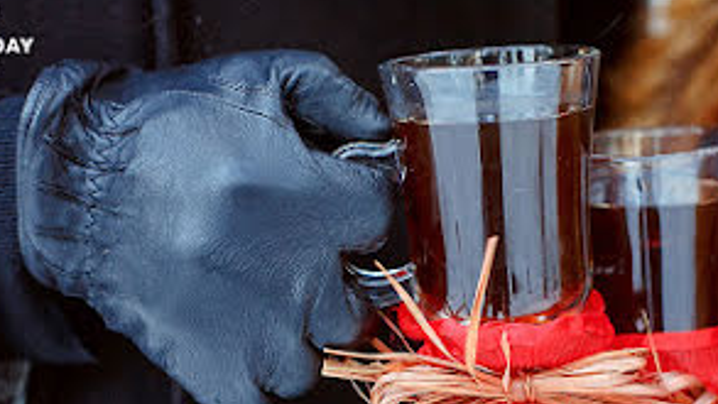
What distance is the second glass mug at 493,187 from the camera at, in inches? 21.0
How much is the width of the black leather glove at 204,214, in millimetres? 118
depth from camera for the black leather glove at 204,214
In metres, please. 0.522
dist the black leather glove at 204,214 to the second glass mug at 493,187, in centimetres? 9.9
